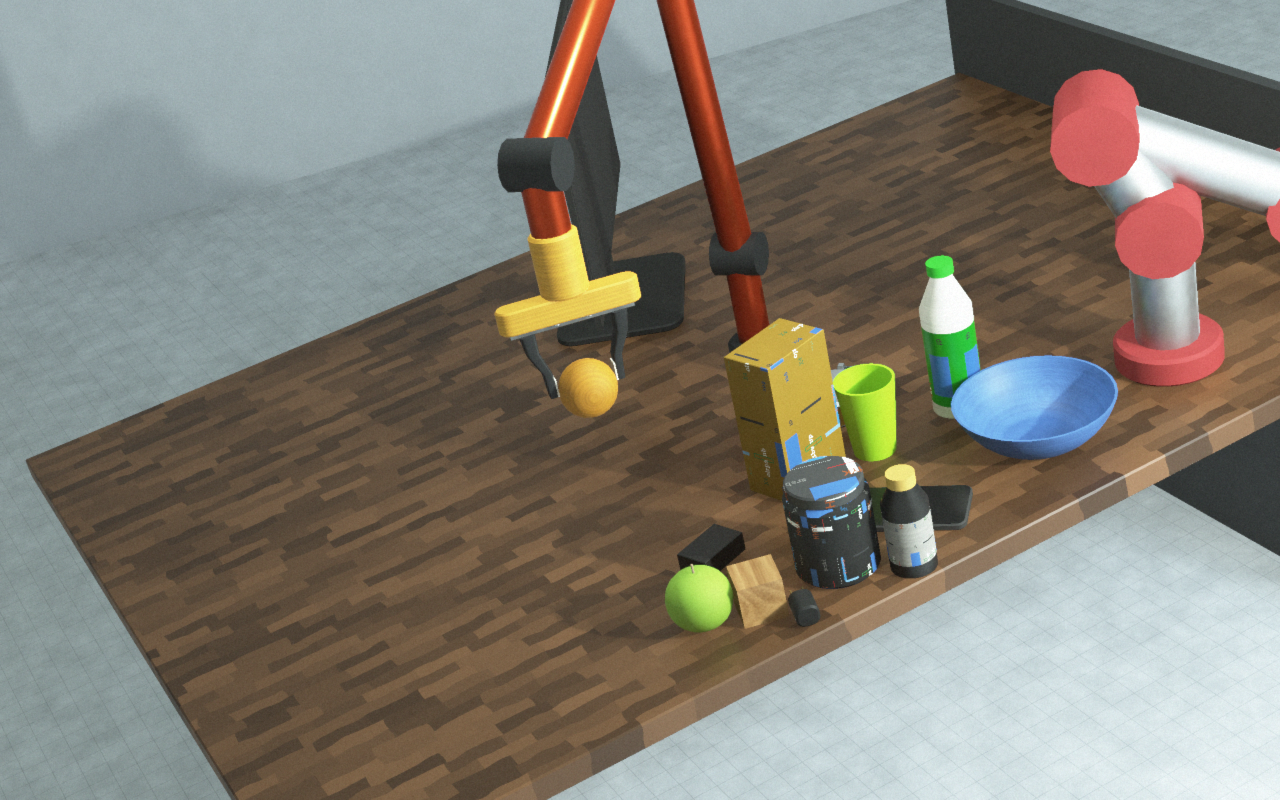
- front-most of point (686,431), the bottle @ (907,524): the bottle @ (907,524)
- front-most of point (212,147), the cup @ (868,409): the cup @ (868,409)
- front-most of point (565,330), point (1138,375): point (1138,375)
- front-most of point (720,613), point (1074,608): point (720,613)
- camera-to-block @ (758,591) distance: 6.7 ft
